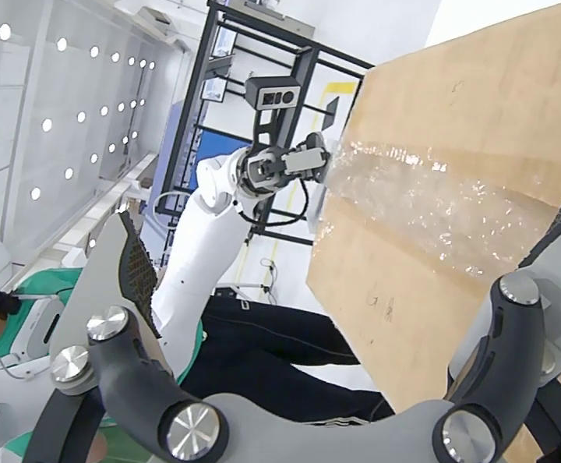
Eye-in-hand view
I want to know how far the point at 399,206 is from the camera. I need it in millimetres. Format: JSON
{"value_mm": 268}

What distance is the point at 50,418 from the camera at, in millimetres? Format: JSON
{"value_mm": 84}

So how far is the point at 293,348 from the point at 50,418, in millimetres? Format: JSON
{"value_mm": 1131}

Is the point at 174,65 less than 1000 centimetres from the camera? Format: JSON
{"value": true}

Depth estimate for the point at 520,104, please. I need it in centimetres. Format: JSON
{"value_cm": 16.3}

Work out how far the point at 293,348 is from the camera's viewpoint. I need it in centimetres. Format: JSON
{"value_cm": 117.0}

